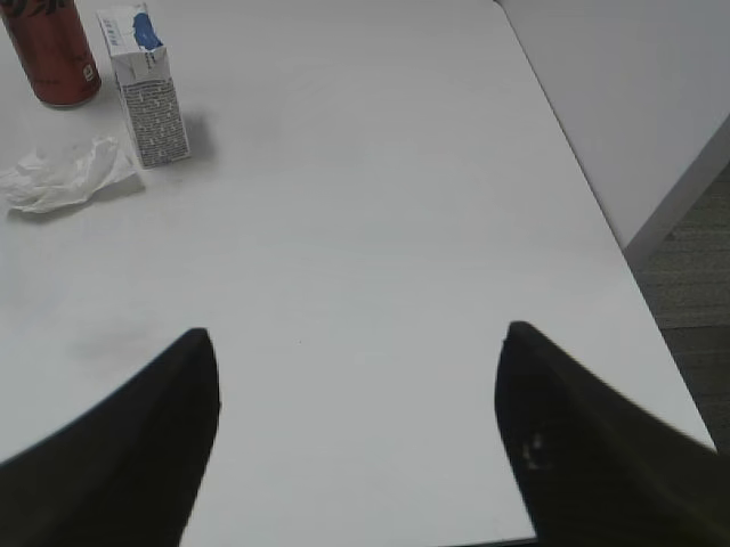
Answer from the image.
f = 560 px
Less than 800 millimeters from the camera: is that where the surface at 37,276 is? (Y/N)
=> Y
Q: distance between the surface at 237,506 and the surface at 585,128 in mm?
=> Straight line: 420 millimeters.
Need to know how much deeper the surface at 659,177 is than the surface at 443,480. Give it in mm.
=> My estimate is 86 millimeters.
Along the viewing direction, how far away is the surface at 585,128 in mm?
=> Its depth is about 511 millimeters.
